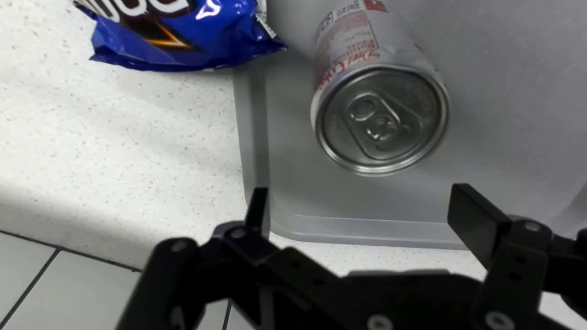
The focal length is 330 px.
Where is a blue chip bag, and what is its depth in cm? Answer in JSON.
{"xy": [156, 35], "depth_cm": 17.2}
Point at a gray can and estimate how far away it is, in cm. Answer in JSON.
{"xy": [379, 102], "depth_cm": 13.0}
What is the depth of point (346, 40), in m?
0.15
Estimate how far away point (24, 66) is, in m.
0.24
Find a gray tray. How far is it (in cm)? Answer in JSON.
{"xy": [510, 58], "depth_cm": 22.1}
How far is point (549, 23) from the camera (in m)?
0.21
